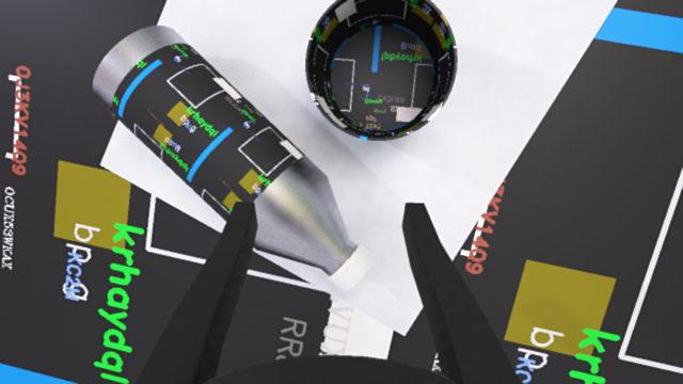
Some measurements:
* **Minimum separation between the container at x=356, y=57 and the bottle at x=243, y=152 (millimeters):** 29 mm
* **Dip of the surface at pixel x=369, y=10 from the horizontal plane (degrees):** 85°
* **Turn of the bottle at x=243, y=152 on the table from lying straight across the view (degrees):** 43°
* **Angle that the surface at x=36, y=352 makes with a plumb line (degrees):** 90°
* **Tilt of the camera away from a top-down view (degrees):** 11°
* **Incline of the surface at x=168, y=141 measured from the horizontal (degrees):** 19°
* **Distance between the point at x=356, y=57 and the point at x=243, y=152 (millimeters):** 100 mm
